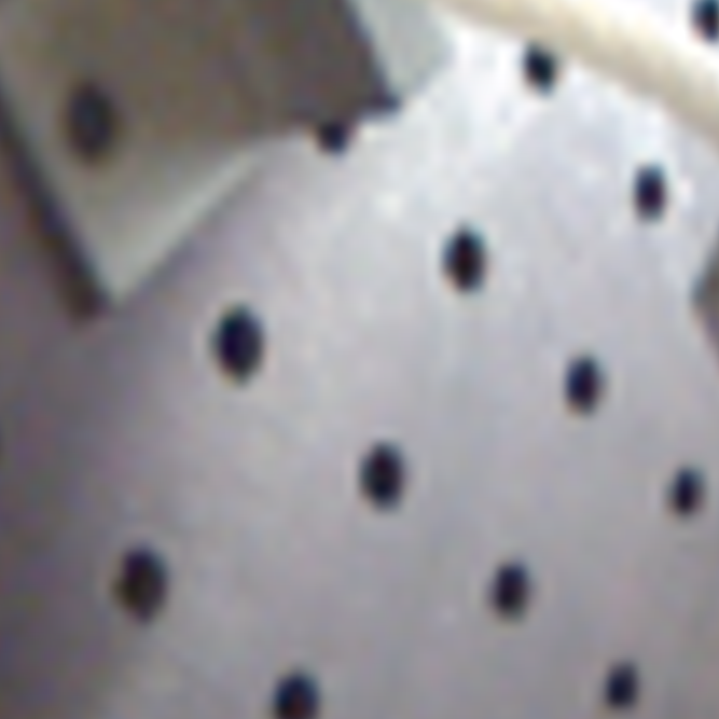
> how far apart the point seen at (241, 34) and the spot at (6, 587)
around 5.3 centimetres
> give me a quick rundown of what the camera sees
A blurry close-up of a light grey surface with rows of dark oval holes. An angular piece with a darker face and pale edges pokes in at the top left, and a pale beige strip crosses the top right corner. I can't tell what the angular piece is.
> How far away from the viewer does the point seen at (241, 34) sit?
around 16.3 centimetres
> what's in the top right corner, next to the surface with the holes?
A pale strip runs diagonally along the edge of the holed surface there.
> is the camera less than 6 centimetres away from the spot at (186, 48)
no
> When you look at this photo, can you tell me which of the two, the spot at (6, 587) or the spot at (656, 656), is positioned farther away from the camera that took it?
the spot at (656, 656)
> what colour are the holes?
Very dark, nearly black
